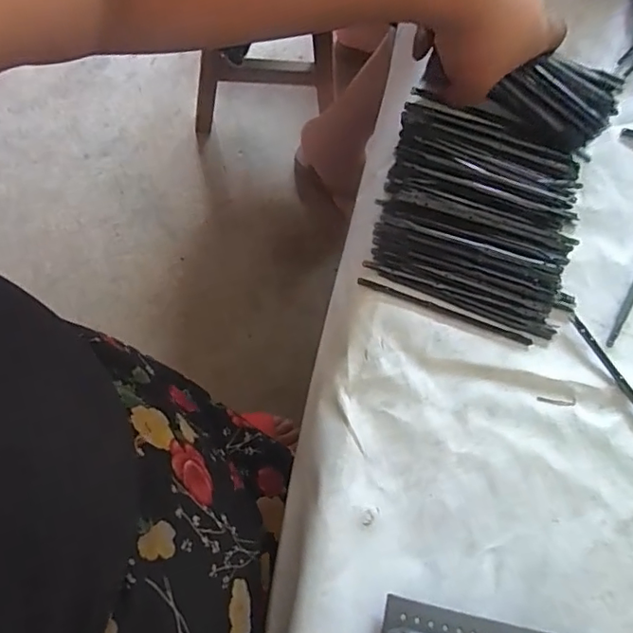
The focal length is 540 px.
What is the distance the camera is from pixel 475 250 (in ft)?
1.306

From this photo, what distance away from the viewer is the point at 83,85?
3.284ft

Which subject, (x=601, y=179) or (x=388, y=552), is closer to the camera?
(x=388, y=552)

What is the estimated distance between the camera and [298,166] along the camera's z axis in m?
0.973

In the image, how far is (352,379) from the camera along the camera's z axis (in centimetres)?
39.0

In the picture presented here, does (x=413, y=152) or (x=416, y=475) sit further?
(x=413, y=152)

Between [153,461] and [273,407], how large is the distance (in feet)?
1.700

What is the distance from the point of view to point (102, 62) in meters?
0.999

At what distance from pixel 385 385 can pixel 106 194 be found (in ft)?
2.492

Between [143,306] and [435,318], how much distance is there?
2.101 ft

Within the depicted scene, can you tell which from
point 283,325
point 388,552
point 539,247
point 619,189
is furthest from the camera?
point 283,325

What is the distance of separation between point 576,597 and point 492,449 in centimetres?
10.6

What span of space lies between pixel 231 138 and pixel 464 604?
0.894 m

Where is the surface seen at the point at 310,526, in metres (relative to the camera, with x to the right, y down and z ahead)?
(-0.004, 0.142, 0.358)

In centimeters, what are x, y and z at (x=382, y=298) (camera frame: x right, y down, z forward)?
(4.8, -1.3, 40.4)

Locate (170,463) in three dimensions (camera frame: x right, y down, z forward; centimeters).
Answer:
(-9.3, 9.4, 33.5)

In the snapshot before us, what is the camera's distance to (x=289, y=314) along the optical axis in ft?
2.984

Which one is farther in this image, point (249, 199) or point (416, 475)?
point (249, 199)

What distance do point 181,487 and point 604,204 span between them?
1.248 ft

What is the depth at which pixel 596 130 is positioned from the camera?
42.2 cm

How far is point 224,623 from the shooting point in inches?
12.85

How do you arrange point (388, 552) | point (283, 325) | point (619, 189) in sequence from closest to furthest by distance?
point (388, 552), point (619, 189), point (283, 325)

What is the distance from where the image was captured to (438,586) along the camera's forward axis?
35.1 centimetres
